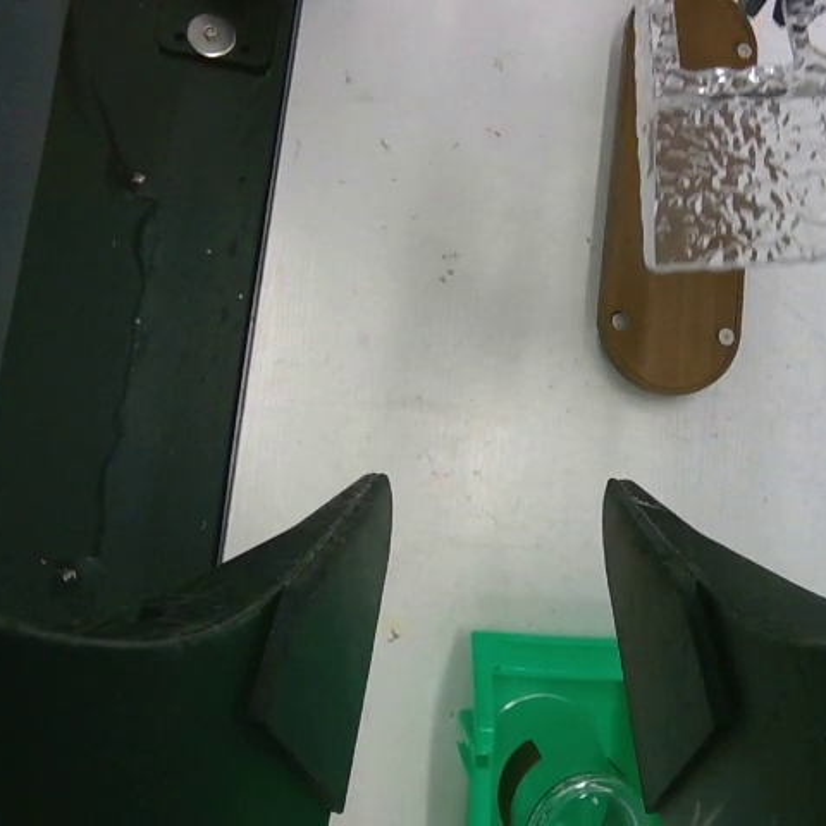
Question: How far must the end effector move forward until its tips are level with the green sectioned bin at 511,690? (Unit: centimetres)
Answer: 5.8 cm.

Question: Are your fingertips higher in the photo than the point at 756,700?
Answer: Yes.

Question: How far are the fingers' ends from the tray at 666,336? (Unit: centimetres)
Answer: 33.0 cm.

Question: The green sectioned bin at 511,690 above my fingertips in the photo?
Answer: No.

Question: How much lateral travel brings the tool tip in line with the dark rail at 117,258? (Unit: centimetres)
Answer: Left: 23.8 cm.

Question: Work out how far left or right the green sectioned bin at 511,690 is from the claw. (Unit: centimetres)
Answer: Right: 0.6 cm.

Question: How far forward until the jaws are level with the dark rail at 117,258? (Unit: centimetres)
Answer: 25.8 cm.

